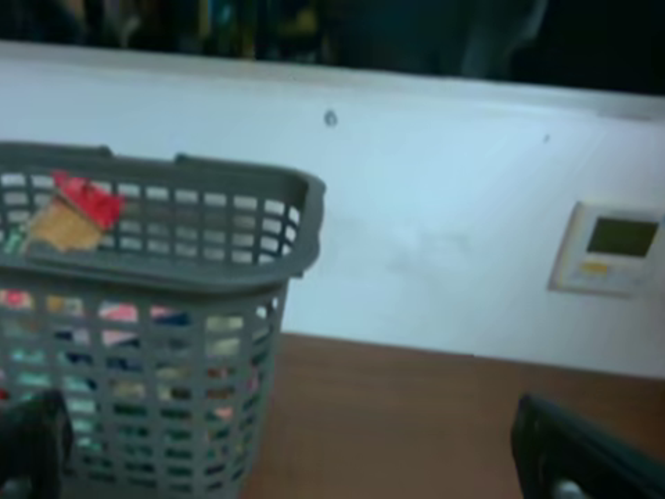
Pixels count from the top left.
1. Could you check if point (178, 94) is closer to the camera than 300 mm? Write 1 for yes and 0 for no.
0
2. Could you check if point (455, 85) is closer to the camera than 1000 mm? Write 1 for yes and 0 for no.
1
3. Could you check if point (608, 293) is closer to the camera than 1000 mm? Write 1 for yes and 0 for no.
1
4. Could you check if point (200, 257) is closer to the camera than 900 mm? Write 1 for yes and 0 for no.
1
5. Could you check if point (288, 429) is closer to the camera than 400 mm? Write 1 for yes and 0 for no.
0
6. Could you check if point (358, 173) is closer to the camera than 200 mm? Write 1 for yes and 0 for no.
0
